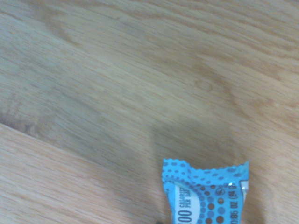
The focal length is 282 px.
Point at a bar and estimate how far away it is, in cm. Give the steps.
Position in the image: (206, 196)
Edges: (164, 191), (246, 193)
Size in the image = sqrt((246 - 164)^2 + (193 - 191)^2) = 82 px
Actual size ≈ 3.7 cm
Depth = focal length * actual size / size in the image = 282 * 3.7 / 82 = 12.7 cm
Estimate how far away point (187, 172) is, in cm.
12.8
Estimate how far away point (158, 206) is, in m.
0.141
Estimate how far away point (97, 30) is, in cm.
13.9
